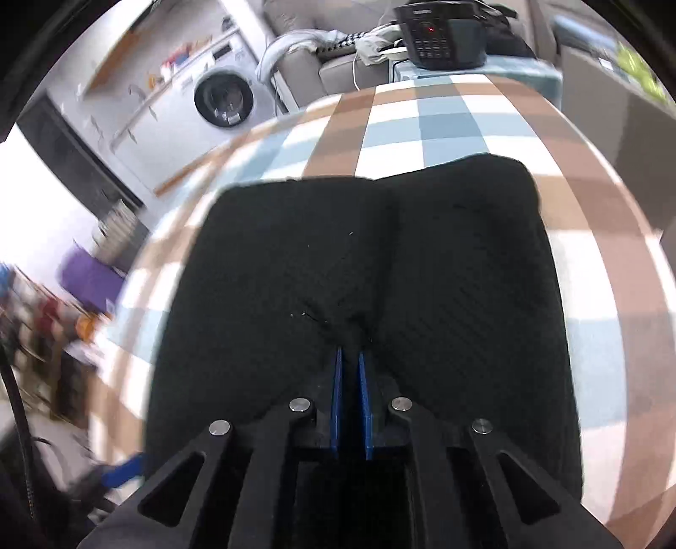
What's the distance from my viewpoint to point x=420, y=311? [m] Number only. 0.129
Which is the far one, the garment seen at x=464, y=275 or point x=250, y=430? garment seen at x=464, y=275
Out of point x=459, y=154 and point x=376, y=294, which one is the farther away? point x=459, y=154
i need the depth for point x=372, y=206
[m] Number only. 0.172
how much behind point x=386, y=198 is point x=456, y=91
[m] Number only. 0.106
Taking depth into account, what's the distance between the garment seen at x=464, y=275 and point x=372, y=206? [m] Number only. 0.080
